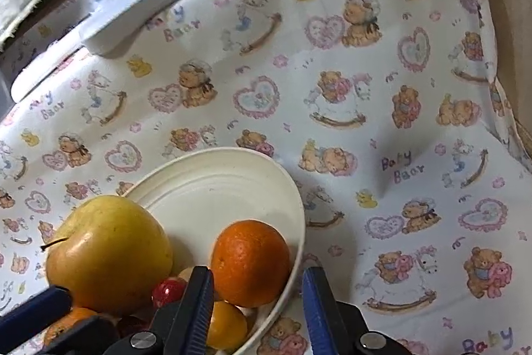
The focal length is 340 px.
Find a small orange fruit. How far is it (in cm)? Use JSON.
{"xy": [251, 268], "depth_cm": 17.2}
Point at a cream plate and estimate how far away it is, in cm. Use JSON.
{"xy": [204, 191], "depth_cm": 27.7}
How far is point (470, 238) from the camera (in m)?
0.179
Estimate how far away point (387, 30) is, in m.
0.209
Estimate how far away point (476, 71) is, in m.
0.225
